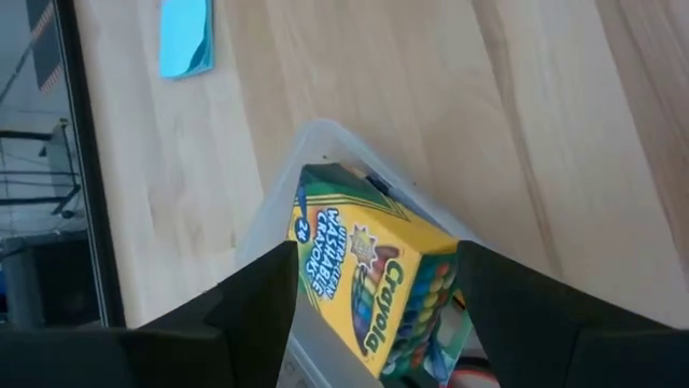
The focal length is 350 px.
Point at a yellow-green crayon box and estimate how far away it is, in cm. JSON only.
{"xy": [367, 243], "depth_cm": 16.6}
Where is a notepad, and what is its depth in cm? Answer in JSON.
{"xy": [187, 57], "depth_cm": 32.3}
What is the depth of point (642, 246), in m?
0.15
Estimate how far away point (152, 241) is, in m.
0.39
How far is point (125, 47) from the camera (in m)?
0.41
